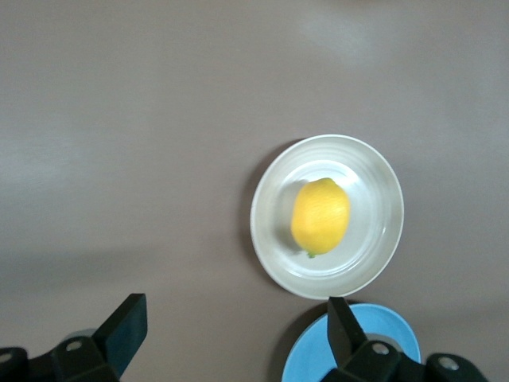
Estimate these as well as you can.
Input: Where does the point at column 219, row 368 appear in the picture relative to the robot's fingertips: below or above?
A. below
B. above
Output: A
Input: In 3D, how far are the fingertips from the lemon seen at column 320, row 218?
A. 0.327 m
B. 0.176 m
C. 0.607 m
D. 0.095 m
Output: B
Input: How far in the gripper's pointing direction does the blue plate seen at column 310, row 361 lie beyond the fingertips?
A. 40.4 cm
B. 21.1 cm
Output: B
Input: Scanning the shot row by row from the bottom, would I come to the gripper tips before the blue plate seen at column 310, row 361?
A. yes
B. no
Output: B
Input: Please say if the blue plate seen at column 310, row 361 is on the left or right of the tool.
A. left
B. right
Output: B
